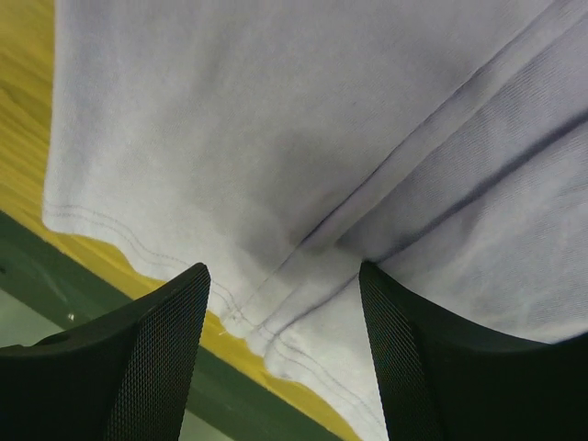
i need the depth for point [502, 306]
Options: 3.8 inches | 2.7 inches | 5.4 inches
5.4 inches

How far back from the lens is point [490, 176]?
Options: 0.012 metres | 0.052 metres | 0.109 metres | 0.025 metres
0.109 metres

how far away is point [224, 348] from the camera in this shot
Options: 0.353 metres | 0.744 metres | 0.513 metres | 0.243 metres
0.243 metres

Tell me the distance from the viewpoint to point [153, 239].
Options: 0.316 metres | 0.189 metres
0.189 metres

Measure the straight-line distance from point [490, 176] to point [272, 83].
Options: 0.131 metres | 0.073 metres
0.073 metres

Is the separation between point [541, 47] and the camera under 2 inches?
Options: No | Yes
No

